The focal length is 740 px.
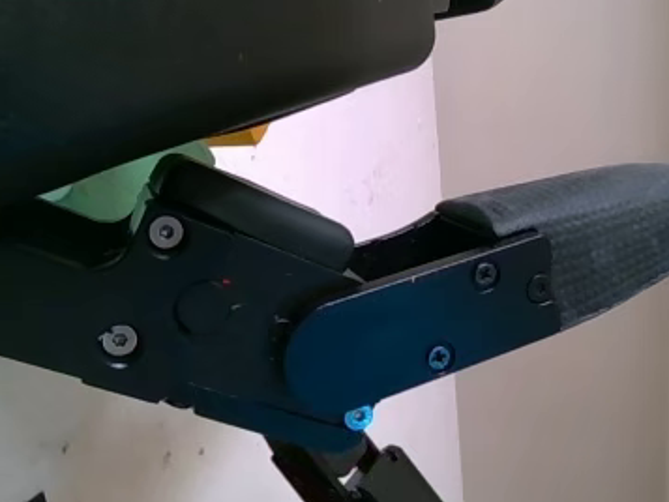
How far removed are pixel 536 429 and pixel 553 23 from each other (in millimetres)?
393

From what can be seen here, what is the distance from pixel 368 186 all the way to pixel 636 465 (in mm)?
454

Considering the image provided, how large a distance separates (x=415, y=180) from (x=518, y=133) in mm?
108

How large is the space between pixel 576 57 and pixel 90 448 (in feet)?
1.577

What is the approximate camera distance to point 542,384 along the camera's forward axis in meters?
0.706

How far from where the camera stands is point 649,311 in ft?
2.158

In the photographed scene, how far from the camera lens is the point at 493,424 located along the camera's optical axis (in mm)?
734

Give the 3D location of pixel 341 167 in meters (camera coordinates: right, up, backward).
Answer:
(0.005, 0.048, -0.424)

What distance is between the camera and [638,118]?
57.9cm

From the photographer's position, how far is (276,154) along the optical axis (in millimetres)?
349

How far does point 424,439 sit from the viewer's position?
24.65 inches

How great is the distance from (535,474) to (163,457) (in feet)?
1.844

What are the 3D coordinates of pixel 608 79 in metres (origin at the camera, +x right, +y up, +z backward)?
(0.219, 0.137, -0.572)

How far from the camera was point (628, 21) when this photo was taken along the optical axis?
1.817 feet

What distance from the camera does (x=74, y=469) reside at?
0.227 meters

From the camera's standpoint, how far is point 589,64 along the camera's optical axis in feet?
1.872

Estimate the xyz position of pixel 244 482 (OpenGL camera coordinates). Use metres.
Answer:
(-0.040, -0.103, -0.333)

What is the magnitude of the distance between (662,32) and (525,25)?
0.346 ft
